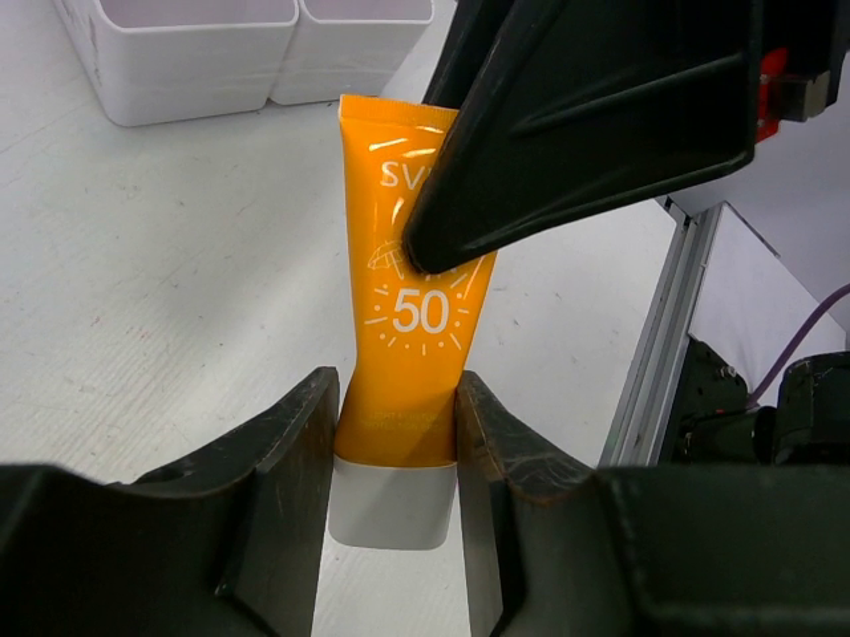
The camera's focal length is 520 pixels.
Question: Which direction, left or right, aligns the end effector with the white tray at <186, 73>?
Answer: Left, that's it.

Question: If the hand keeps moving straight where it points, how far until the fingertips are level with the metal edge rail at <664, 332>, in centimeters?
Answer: Still 19.9 centimeters.

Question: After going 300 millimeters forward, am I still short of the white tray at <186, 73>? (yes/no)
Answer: no

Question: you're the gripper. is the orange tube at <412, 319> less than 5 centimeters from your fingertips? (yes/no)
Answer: yes

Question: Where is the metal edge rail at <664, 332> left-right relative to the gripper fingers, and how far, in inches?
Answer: Looks like 8.7 inches to the right.

